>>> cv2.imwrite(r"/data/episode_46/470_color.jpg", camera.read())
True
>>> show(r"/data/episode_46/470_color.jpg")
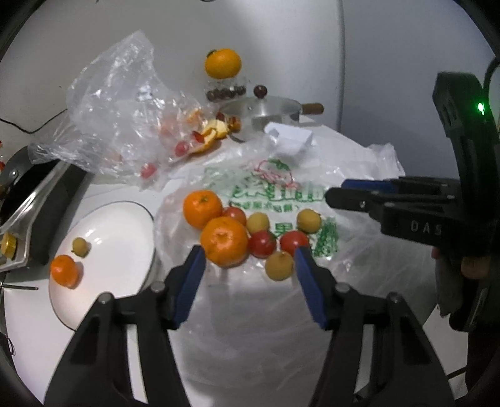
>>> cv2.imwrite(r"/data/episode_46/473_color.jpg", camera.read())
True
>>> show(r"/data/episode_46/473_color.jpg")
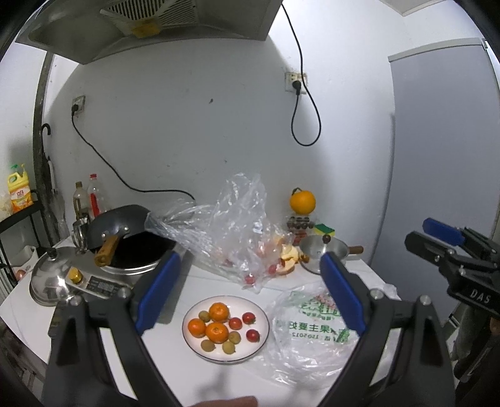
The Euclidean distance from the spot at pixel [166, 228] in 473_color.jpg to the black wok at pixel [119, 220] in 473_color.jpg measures 157 mm.
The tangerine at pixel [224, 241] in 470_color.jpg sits 157 mm from the camera.
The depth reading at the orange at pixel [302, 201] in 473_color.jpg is 660 mm.
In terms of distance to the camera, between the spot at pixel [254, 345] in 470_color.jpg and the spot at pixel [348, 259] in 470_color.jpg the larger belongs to the spot at pixel [348, 259] in 470_color.jpg.
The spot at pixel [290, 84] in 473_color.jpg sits 646 mm from the camera.
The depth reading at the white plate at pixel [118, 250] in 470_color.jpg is 187 mm.
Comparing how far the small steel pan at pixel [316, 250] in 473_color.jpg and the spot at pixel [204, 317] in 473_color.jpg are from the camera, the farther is the small steel pan at pixel [316, 250] in 473_color.jpg.
